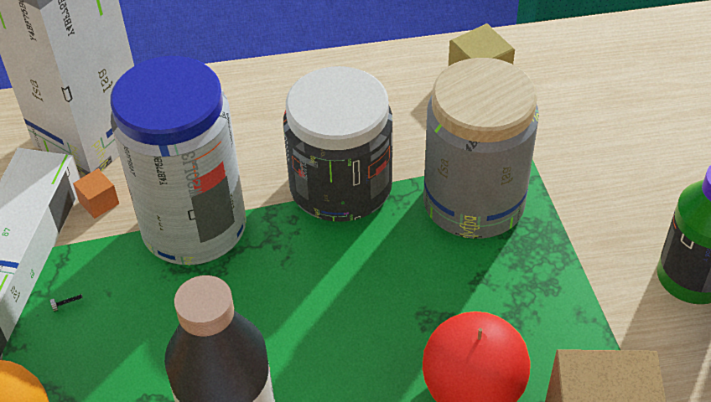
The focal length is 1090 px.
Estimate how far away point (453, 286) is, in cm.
79.7
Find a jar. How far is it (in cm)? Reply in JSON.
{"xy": [339, 143], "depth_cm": 76.9}
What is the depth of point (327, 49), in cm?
96.8
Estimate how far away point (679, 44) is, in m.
0.96
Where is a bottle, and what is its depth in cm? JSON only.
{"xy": [215, 348], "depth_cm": 58.3}
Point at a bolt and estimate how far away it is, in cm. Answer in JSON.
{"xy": [64, 301], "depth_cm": 78.8}
